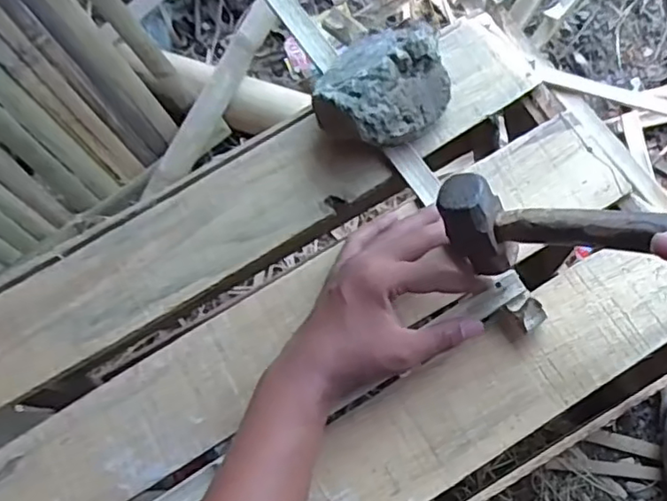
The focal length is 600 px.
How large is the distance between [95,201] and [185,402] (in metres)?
0.481

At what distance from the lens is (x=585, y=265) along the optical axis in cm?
45.5

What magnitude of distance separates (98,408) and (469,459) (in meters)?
0.294

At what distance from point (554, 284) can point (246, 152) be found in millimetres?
292

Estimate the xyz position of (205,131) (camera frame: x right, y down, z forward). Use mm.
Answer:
(-156, -148, 891)

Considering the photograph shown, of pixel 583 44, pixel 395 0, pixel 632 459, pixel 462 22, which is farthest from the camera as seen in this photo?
pixel 395 0

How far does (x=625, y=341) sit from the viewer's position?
42.3cm

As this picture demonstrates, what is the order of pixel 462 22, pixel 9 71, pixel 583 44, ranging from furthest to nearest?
pixel 583 44 → pixel 9 71 → pixel 462 22

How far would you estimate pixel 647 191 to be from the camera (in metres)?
0.749

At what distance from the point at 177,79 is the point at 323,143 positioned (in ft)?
1.272

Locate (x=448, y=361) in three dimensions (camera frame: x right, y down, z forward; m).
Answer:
(0.091, 0.087, 0.461)

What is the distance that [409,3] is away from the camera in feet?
3.210

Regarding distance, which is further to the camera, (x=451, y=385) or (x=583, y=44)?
(x=583, y=44)

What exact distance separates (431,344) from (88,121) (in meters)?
0.597

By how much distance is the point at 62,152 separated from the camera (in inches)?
34.19

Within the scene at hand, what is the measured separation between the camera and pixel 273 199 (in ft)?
1.769

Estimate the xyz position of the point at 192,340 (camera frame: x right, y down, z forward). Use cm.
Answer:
(-10.6, 7.4, 51.2)

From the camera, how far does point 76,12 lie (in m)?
0.801

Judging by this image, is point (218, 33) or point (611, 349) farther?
point (218, 33)

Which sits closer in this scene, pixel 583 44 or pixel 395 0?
pixel 583 44

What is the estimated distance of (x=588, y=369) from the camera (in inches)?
16.72

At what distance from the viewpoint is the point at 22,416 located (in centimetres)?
62.4

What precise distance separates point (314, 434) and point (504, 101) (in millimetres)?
321
